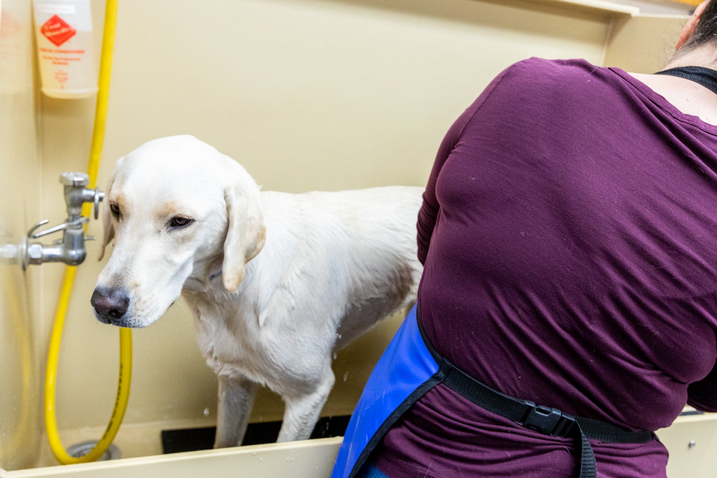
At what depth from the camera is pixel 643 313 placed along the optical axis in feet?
1.79

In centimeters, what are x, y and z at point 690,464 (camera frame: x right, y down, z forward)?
(73, 50, 116)

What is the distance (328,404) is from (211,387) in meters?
0.33

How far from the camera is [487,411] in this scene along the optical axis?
636 millimetres

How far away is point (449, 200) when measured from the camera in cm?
63

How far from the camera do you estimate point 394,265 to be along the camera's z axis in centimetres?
121

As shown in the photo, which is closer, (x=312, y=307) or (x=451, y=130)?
(x=451, y=130)

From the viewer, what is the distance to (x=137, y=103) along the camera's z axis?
1170mm

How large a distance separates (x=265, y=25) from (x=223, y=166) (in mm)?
512

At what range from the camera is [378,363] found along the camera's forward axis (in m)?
0.84

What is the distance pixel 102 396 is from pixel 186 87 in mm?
795

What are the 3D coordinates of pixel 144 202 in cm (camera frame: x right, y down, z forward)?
(-31, -5, 77)

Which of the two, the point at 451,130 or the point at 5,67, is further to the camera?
the point at 5,67

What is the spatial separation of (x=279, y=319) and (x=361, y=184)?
0.52 m

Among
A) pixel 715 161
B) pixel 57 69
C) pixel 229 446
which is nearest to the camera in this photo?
pixel 715 161

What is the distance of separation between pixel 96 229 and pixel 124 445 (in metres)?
0.56

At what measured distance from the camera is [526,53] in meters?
1.46

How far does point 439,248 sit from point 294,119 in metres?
0.76

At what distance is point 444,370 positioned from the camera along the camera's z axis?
0.67m

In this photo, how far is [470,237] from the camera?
0.60 m

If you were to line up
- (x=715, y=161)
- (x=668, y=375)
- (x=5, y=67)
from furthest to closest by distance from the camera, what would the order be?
(x=5, y=67), (x=668, y=375), (x=715, y=161)

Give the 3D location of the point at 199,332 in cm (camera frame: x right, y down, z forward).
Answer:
(-31, 18, 104)

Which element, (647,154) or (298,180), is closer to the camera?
(647,154)
